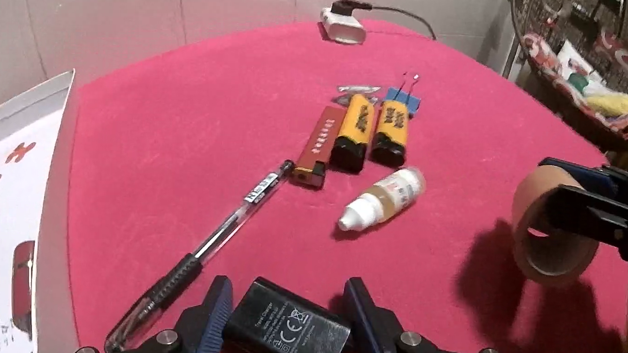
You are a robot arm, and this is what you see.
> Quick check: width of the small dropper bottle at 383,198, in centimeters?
~2.0 centimeters
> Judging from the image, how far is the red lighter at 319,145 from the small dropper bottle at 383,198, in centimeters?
~5.7 centimeters
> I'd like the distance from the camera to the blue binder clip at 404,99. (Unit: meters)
~0.228 meters
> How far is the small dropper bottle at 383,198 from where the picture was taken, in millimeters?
~144 millimeters
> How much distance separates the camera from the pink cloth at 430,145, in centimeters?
~20.2 centimeters
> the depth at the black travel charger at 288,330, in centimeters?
~9.5 centimeters
